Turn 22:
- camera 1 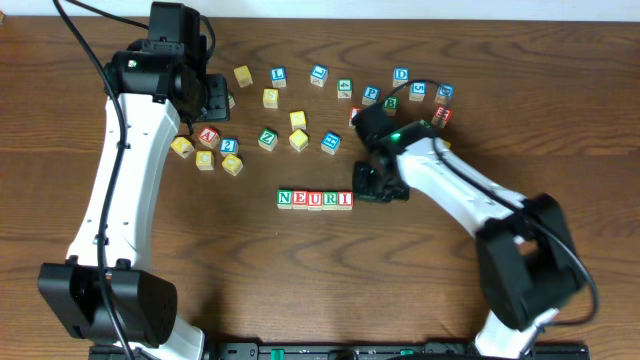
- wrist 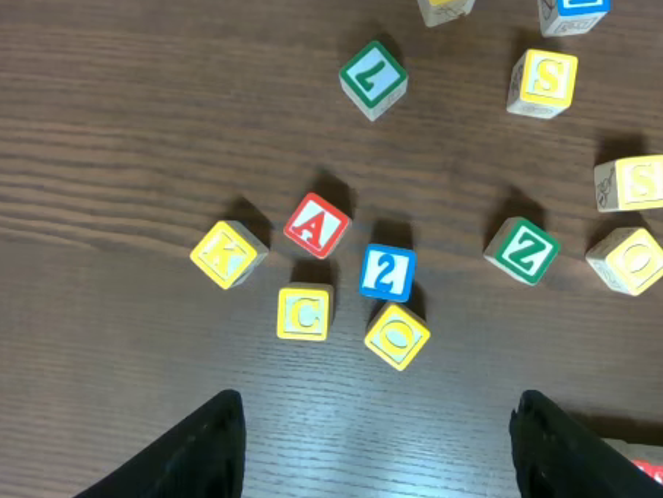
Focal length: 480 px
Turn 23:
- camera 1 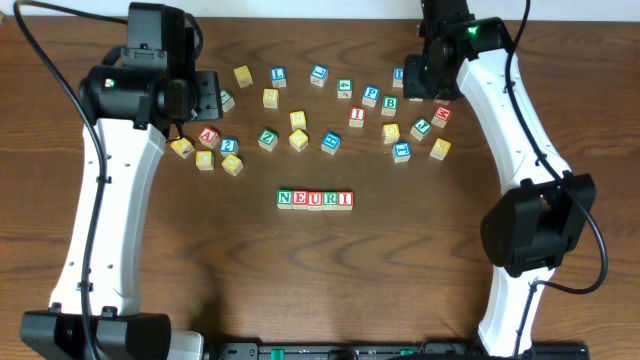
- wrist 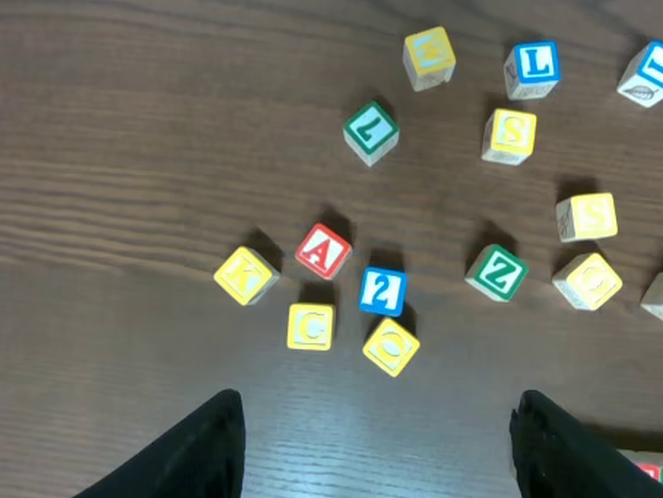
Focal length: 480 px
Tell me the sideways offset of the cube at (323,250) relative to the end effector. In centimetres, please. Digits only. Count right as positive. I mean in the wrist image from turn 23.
-3.5
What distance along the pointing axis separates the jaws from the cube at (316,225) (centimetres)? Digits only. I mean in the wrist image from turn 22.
18.5
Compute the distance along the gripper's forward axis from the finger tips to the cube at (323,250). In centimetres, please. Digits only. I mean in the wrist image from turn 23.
22.4
